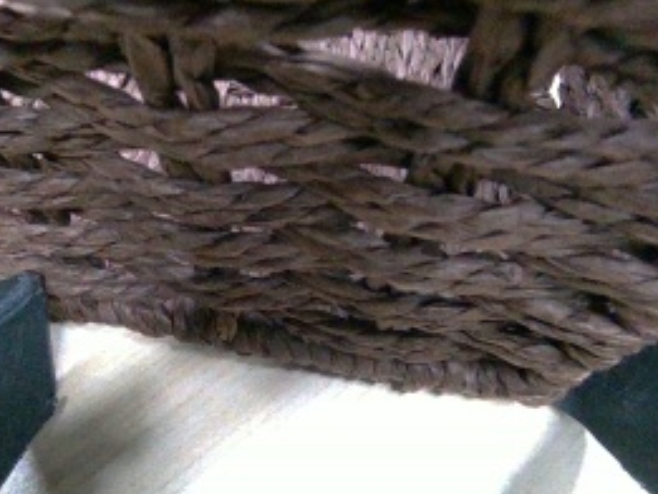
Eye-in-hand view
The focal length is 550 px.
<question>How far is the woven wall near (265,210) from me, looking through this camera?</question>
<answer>2.3 in</answer>
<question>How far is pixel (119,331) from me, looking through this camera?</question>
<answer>3.9 in</answer>
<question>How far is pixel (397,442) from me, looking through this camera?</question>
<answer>3.8 in</answer>
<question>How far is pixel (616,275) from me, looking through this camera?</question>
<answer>2.2 in</answer>
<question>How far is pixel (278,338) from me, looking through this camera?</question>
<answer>3.6 in</answer>
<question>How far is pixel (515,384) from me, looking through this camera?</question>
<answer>3.7 in</answer>
